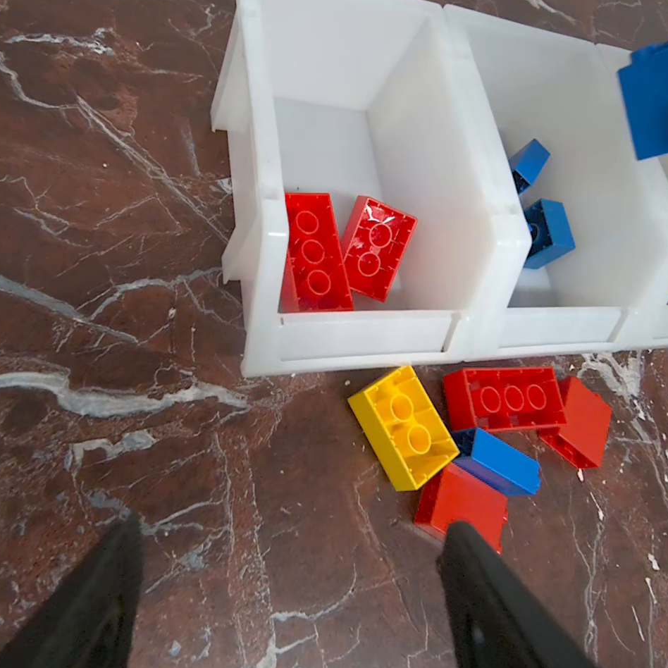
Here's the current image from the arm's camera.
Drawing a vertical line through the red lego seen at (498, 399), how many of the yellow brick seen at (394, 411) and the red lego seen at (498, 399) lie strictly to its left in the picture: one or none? one
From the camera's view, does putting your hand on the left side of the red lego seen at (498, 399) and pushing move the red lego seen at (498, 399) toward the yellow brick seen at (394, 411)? no
